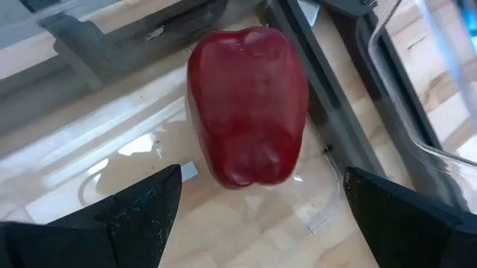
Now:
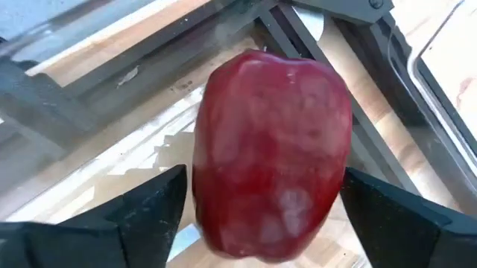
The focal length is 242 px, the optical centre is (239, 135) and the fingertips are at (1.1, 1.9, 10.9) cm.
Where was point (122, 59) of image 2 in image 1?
[150, 19]
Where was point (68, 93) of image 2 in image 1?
[108, 39]
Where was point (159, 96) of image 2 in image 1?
[174, 55]
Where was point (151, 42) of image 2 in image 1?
[174, 9]
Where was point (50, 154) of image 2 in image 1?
[91, 85]
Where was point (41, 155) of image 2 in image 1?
[82, 86]
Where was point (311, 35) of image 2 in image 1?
[306, 20]
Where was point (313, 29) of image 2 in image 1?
[310, 16]
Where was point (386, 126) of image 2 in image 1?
[361, 108]
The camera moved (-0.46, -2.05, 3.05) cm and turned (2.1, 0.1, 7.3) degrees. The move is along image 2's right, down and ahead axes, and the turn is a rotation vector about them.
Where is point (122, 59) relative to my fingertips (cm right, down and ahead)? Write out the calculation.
In image 1: (150, 19)
Lens distortion: small
Without the rotation = (150, 19) rotated by (-2.1, -0.1, -7.3) degrees = (138, 42)
Disparity in y = 42 − 59 = -17 px
Pixels from centre = 42 − 135 = -93 px
Depth = (focal length × move down − pixels from centre × move ahead) ÷ disparity = (242 × (-2.05) − (-93) × 3.05) ÷ (-17) = (-496.1 − (-283.65)) ÷ (-17) = -212.45 ÷ (-17) = 12.5 cm
Right of the camera = (x − centre x) × depth ÷ focal length = (122 − 239) × 12.5 ÷ 242 = -6.0 cm
Down from the camera = (y − centre y) × depth ÷ focal length = (59 − 135) × 12.5 ÷ 242 = -3.9 cm
Offset = (right, down, depth) − fingertips = (-6.0, -3.9, 12.5) − (1.1, 1.9, 10.9) = (-7.1, -5.8, 1.6) cm
If I closed now, would that point be between the fingertips? no
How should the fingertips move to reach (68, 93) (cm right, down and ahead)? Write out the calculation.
In image 1: (108, 39)
Lens distortion: small
Without the rotation = (108, 39) rotated by (-2.1, -0.1, -7.3) degrees = (99, 66)
Disparity in x = 99 − 68 = 31 px
Pixels from centre = 99 − 239 = -140 px
Depth = (focal length × move right − pixels from centre × move ahead) ÷ disparity = (242 × (-0.46) − (-140) × 3.05) ÷ 31 = (-111.32 − (-427)) ÷ 31 = 315.68 ÷ 31 = 10.2 cm
Right of the camera = (x − centre x) × depth ÷ focal length = (68 − 239) × 10.2 ÷ 242 = -7.2 cm
Down from the camera = (y − centre y) × depth ÷ focal length = (93 − 135) × 10.2 ÷ 242 = -1.8 cm
Offset = (right, down, depth) − fingertips = (-7.2, -1.8, 10.2) − (1.1, 1.9, 10.9) = (-8.3, -3.7, -0.7) cm
If I closed now, would that point be between the fingertips? no
